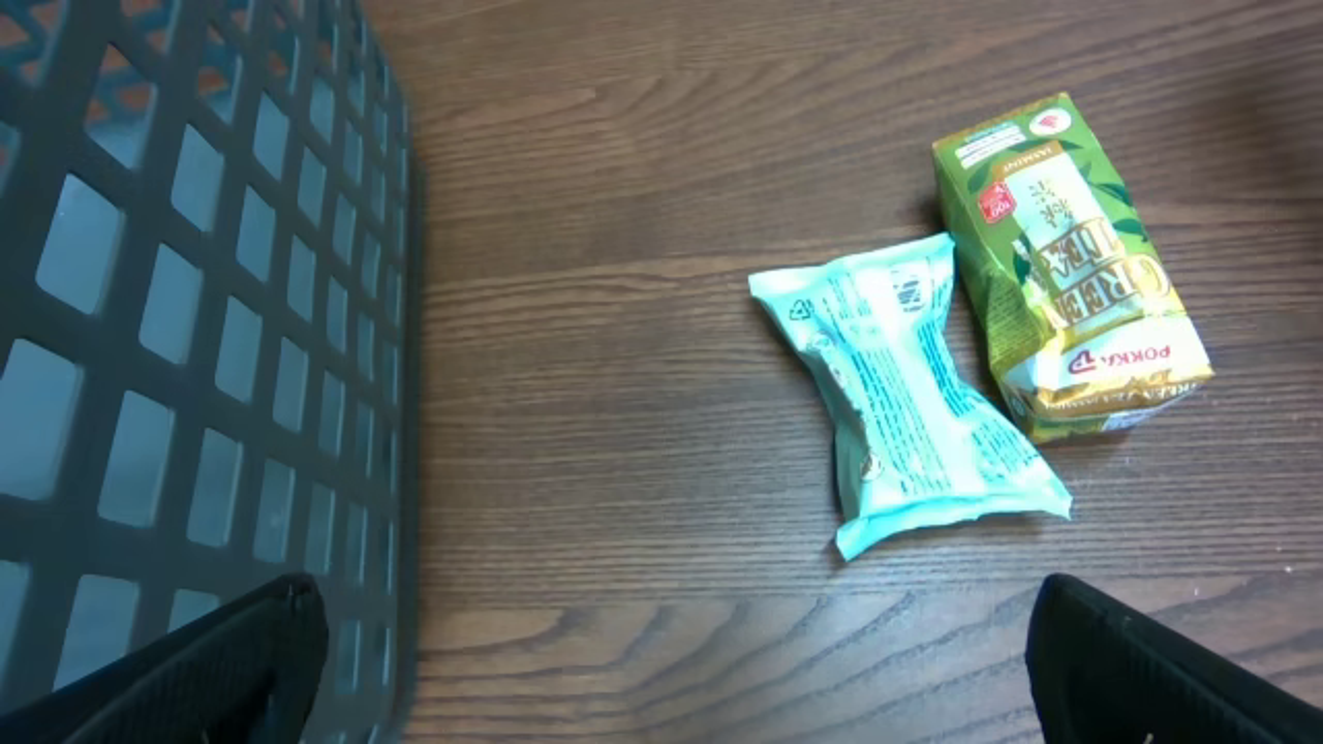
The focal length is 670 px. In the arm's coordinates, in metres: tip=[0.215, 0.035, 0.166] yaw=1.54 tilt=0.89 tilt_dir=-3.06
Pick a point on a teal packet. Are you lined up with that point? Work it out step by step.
Teal packet: at (939, 466)
Going straight down, the gripper lands at: (727, 654)
Offset right in the image ≈ 0.079 m
Offset up in the image ≈ 0.060 m
Image right, in the arm's axes = (cos(yaw), sin(yaw)) = (cos(1.54), sin(1.54)) = (0.031, 1.000)
Image up, in the arm's axes = (-sin(yaw), cos(yaw)) = (-1.000, 0.031)
Move = offset right × image right + offset up × image up = 0.079 × (0.031, 1.000) + 0.060 × (-1.000, 0.031) = (-0.058, 0.081) m
Goal = tip + move = (0.215, 0.035) + (-0.058, 0.081) = (0.157, 0.116) m
Length of the move = √((-0.058)² + 0.081²) = 0.100 m
Lined up (within 0.02 m)? 0.100 ≥ 0.02, so no
